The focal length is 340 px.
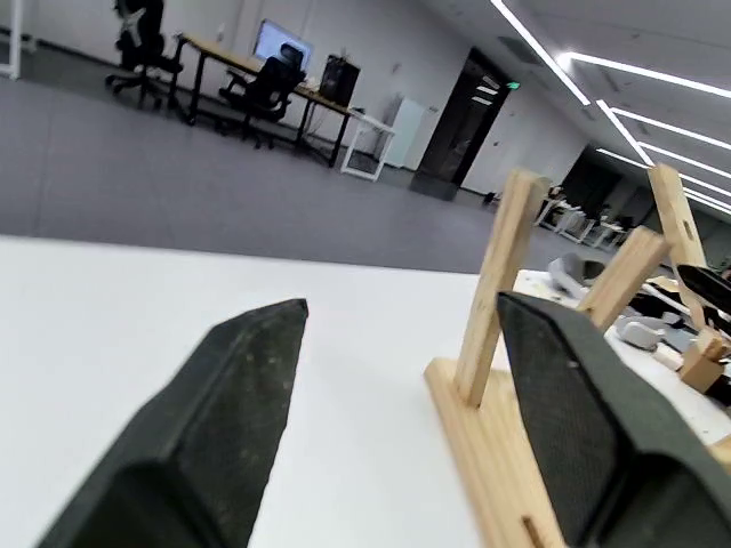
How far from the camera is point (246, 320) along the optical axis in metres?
0.073

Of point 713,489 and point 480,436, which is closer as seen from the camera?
point 713,489

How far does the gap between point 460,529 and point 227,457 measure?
279mm

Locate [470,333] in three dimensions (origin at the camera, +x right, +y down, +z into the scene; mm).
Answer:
(79, 40, 325)

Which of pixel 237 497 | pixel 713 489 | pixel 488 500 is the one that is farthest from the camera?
pixel 488 500

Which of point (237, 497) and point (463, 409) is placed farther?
point (463, 409)

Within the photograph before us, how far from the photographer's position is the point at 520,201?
10.25 inches

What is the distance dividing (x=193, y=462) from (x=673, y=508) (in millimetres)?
69

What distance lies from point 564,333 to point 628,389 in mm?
14

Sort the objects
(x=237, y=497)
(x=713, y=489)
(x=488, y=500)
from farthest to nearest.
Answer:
(x=488, y=500)
(x=237, y=497)
(x=713, y=489)

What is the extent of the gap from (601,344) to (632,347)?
34.89 inches

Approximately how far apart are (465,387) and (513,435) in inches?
2.53

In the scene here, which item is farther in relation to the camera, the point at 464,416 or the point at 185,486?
the point at 464,416

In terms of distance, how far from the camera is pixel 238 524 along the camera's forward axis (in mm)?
64

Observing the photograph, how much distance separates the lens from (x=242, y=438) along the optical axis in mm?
66

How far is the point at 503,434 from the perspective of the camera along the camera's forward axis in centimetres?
33.0

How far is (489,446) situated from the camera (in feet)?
1.012

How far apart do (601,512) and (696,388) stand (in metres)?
0.901

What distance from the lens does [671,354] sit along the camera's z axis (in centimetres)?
77.6

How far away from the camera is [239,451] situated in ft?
0.211

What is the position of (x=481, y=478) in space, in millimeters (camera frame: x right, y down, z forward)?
(75, 149, 275)

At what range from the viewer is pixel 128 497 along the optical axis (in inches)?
1.80

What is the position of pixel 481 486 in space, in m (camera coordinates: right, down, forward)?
(0.074, 0.152, 0.270)
